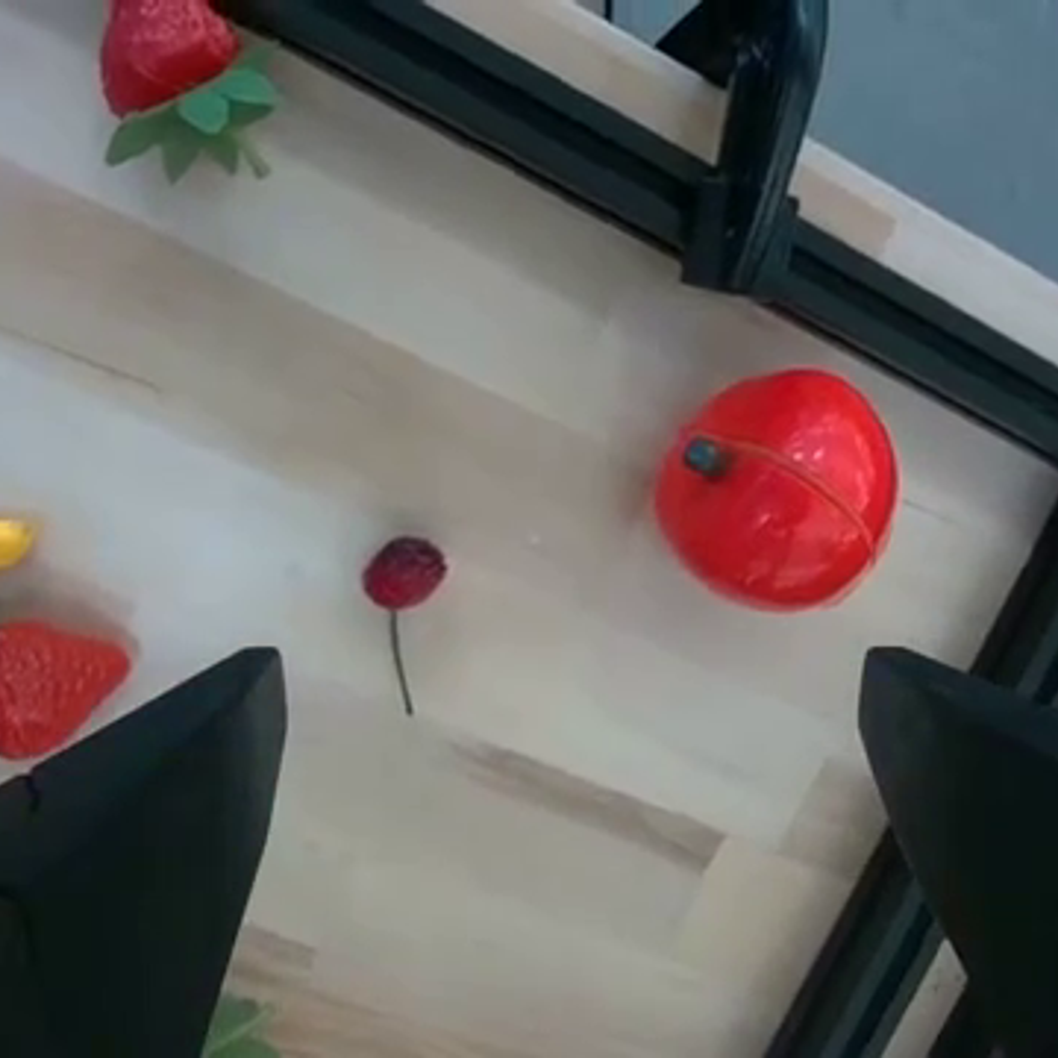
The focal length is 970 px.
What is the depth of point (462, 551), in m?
0.259
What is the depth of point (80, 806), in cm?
6.7
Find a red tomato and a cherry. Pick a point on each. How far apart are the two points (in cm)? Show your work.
Red tomato: at (777, 489), depth ≈ 21.9 cm
Cherry: at (407, 574), depth ≈ 23.9 cm
Difference in the image plane ≈ 8.9 cm
Depth difference = 23.9 − 21.9 = 2.0 cm
Straight-line distance = √(difference in the image plane² + depth difference²) = √(8.9² + 2.0²) = 9.1 cm
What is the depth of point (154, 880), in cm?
7.1
